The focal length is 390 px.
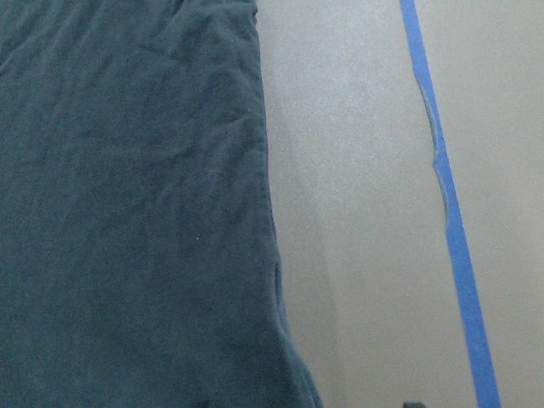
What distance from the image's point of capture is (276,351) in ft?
0.56

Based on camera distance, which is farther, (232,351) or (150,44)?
(150,44)

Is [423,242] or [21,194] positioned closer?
[423,242]

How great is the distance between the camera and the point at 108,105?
0.25 meters

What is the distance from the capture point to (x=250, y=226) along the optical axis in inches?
7.67

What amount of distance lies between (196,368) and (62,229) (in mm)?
107

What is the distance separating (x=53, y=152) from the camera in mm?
235

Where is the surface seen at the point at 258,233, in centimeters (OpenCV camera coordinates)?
(-0.7, 1.5, 19.1)

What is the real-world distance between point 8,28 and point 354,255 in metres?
0.29

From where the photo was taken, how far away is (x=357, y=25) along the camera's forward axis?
0.871 feet

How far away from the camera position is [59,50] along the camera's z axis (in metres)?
0.27

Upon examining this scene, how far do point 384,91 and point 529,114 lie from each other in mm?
84

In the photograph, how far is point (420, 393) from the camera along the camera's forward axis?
0.575 feet

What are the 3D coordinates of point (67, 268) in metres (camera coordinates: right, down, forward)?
(-0.107, 0.034, 0.205)

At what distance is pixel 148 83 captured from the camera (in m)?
0.25

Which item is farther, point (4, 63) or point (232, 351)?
point (4, 63)

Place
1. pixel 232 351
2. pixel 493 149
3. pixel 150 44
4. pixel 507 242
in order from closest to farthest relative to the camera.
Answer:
pixel 232 351
pixel 507 242
pixel 493 149
pixel 150 44

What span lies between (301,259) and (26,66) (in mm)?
227

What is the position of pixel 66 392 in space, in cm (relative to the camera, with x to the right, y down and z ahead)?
(-9.6, 8.8, 18.2)

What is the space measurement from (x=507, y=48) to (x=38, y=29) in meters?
0.32

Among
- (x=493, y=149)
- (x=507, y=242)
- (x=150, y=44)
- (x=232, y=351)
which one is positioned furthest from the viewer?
(x=150, y=44)

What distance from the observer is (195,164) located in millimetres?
221

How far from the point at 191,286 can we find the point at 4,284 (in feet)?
0.33
